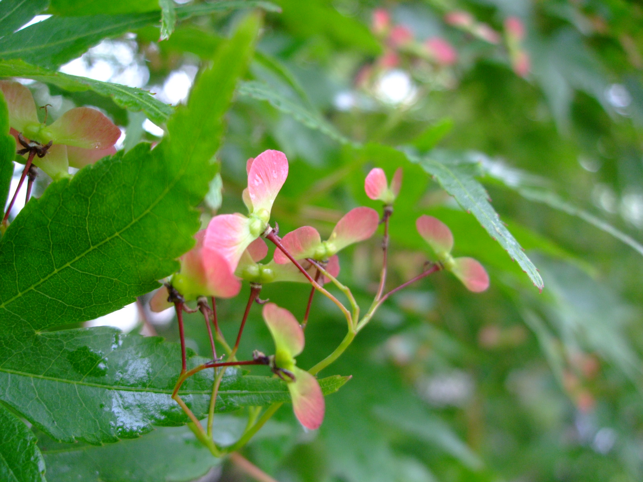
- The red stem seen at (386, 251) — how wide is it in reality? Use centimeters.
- roughly 0.1 centimeters
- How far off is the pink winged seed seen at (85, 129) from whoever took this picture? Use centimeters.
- roughly 10.2 centimeters
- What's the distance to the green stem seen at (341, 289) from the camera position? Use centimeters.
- roughly 10.1 centimeters
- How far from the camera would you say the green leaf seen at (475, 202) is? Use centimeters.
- roughly 10.8 centimeters
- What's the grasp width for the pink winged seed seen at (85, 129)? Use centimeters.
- roughly 0.6 centimeters
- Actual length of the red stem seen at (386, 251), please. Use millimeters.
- roughly 16 millimeters
